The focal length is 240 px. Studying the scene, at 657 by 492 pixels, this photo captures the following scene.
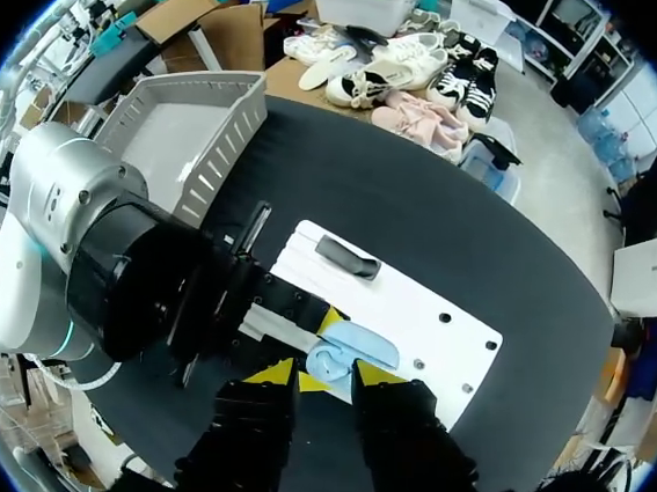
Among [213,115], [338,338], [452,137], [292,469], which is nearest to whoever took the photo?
[338,338]

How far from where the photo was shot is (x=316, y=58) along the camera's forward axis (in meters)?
0.633

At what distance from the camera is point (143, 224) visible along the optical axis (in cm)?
7.3

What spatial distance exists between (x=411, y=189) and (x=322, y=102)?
500 millimetres

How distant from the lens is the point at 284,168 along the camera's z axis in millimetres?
312

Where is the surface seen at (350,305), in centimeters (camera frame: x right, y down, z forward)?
(2.4, 6.4, 26.1)

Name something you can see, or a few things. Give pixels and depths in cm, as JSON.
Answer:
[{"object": "case", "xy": [350, 346], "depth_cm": 12.5}, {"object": "grey box", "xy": [199, 117], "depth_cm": 34.9}]

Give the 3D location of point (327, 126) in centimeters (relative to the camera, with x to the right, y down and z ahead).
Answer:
(-0.1, -17.3, 32.4)

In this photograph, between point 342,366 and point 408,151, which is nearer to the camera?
point 342,366

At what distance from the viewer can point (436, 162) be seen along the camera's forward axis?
30.3 cm

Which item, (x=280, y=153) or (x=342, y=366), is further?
(x=280, y=153)

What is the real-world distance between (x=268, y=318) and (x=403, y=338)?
0.155 metres

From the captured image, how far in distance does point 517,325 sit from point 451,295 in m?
0.121

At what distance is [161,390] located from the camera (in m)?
0.252

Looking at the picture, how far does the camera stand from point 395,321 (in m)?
0.254

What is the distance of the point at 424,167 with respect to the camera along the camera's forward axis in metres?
0.301

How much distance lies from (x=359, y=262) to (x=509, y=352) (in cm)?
24.6

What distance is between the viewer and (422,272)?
272 millimetres
